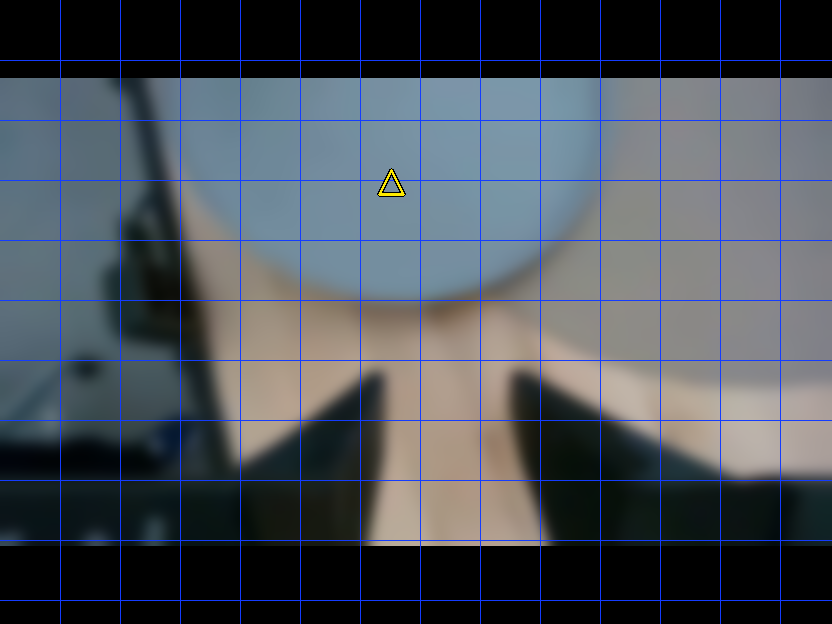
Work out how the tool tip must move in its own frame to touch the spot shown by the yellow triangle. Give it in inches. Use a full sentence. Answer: In the end effector's own frame, reaching the spot shown by the yellow triangle takes a move of 1.0 inches left, 1.6 inches up and 7.6 inches forward.
